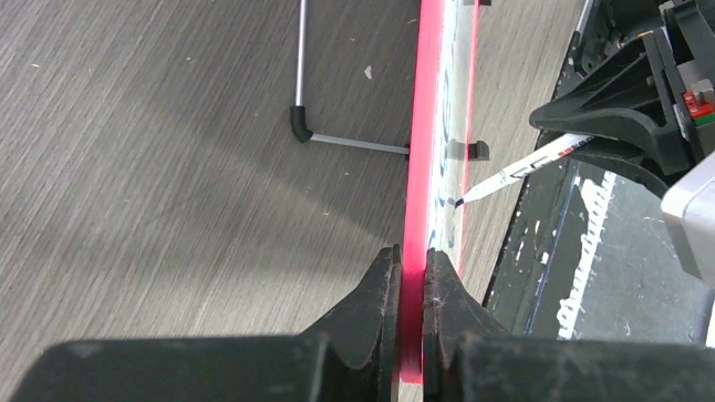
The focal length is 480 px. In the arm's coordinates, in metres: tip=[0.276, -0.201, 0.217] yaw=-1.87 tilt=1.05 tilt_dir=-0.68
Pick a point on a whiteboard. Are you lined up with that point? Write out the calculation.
Whiteboard: at (435, 100)
Going straight down, the gripper lands at: (246, 245)
Offset right in the picture: about -0.008 m (measured in the arm's xy plane; from this camera angle, the point appears right of the landing spot)
Offset up in the picture: about 0.044 m
Picture right, in the arm's axes = (cos(yaw), sin(yaw)) = (cos(-1.87), sin(-1.87)) = (-0.295, -0.956)
Picture up, in the arm's axes = (-sin(yaw), cos(yaw)) = (0.956, -0.295)
Move = offset right * picture right + offset up * picture up = -0.008 * (-0.295, -0.956) + 0.044 * (0.956, -0.295) = (0.044, -0.005) m
Goal = tip + move = (0.276, -0.201) + (0.044, -0.005) = (0.320, -0.206) m
Length of the move = sqrt(0.044^2 + (-0.005)^2) = 0.044 m
Lined up (within 0.02 m)? 0.044 >= 0.02, so no
